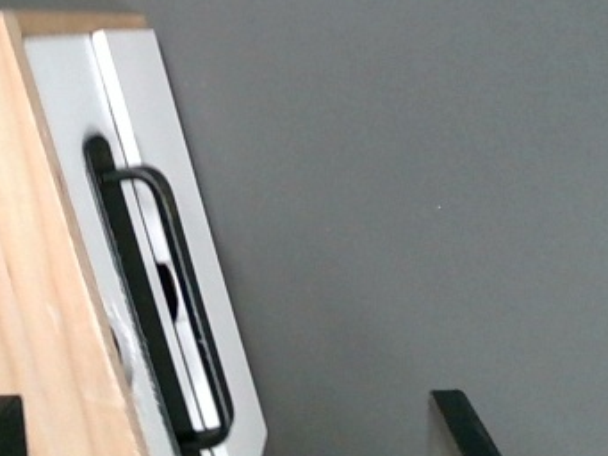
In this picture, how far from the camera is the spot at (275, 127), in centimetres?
The spot at (275, 127) sits about 50.5 cm away.
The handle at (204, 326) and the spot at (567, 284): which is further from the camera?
The spot at (567, 284) is further away.
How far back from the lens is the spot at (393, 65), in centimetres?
Depth: 48.6 cm.
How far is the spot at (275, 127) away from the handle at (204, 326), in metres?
That's roughly 0.182 m.
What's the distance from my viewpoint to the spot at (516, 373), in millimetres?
I'd say 543 mm.
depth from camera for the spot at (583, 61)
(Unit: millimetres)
Its depth is about 475 mm.
